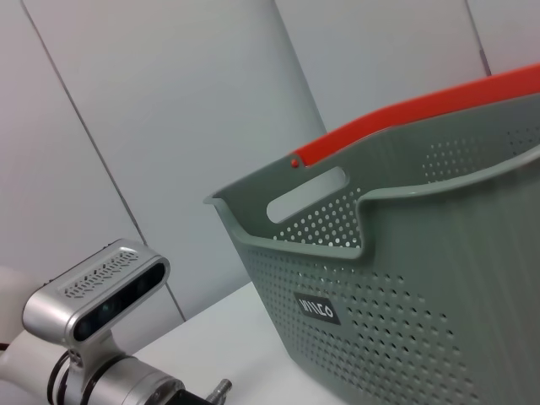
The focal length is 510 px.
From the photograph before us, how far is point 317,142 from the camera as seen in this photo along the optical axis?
0.594 meters

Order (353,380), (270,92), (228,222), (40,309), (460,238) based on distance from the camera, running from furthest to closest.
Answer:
(270,92) > (228,222) > (353,380) > (40,309) > (460,238)

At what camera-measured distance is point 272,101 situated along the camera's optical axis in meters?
0.882

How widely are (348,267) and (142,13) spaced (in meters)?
0.626

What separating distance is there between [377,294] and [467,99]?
283mm

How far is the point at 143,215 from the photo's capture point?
0.815 meters

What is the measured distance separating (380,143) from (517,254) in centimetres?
38.2

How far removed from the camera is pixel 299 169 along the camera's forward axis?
1.904 feet

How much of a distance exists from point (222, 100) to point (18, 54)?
30.3cm

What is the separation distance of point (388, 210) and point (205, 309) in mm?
655

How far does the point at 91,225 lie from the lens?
0.785m

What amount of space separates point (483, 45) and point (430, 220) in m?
0.347

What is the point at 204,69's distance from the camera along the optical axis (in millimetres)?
833

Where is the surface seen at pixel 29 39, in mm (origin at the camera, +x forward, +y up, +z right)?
(732, 234, -349)

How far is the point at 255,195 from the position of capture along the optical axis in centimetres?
55.1

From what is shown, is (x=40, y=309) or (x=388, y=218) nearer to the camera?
(x=388, y=218)

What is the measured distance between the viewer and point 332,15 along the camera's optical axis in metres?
0.719

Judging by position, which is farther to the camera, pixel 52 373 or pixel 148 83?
pixel 148 83

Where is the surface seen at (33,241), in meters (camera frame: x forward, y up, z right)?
(0.755, -0.055, -0.353)

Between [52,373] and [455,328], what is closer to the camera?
[455,328]

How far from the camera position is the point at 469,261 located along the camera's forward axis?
0.783 feet

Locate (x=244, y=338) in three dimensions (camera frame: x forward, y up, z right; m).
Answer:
(0.654, -0.172, -0.039)

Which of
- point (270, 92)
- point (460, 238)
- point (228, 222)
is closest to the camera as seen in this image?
point (460, 238)
